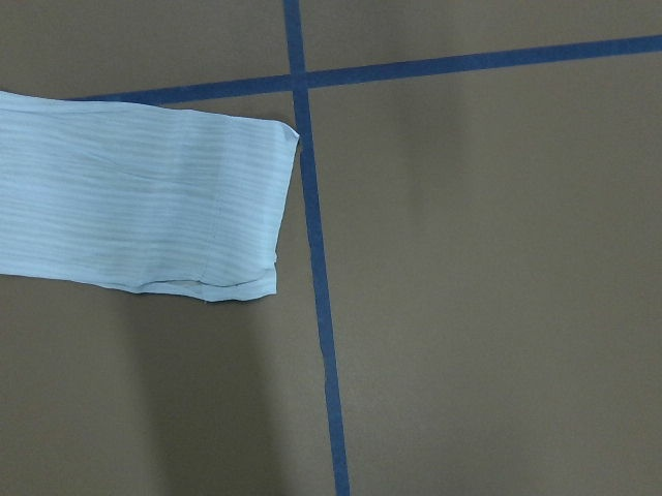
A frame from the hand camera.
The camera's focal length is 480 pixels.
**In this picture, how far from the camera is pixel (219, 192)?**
About 31.3 centimetres.

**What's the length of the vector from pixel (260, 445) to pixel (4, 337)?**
About 19.2 centimetres.

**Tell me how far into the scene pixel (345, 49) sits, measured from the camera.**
About 30.5 centimetres.

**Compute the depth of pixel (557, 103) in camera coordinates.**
About 31.2 centimetres.

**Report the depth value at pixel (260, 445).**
About 34.0 centimetres.

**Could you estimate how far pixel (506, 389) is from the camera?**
About 33.8 centimetres.

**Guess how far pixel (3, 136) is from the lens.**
About 30.8 centimetres.

